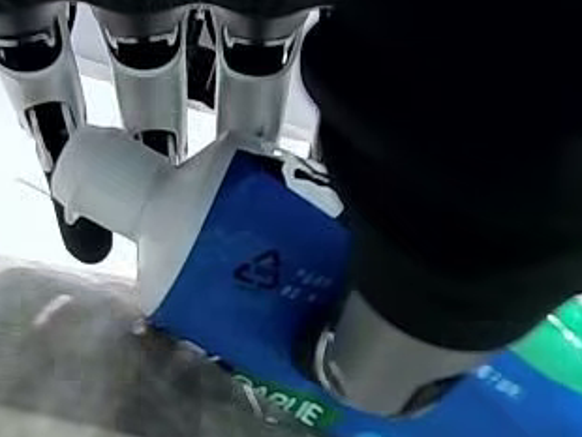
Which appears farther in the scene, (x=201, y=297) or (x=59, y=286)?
(x=59, y=286)

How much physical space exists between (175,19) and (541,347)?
0.365 ft

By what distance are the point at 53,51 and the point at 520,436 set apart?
0.453 ft

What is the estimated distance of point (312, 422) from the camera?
153mm

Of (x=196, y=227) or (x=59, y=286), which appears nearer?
(x=196, y=227)

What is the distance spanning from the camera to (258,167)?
0.441 ft

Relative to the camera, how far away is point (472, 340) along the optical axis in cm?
8.3

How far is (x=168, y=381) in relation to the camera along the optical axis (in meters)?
0.15

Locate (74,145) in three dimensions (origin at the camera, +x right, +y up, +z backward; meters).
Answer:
(-0.052, 0.017, -0.137)

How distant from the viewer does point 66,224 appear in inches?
6.11

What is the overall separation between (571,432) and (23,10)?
0.14 m

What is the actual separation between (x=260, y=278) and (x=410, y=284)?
5.6 cm

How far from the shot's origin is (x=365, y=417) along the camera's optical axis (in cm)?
14.7

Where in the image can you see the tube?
(539,428)

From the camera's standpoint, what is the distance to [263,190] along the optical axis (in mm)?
131

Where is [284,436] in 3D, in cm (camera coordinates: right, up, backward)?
(-0.2, -5.8, -15.3)

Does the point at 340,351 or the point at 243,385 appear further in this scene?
the point at 243,385

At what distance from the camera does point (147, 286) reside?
0.439 ft
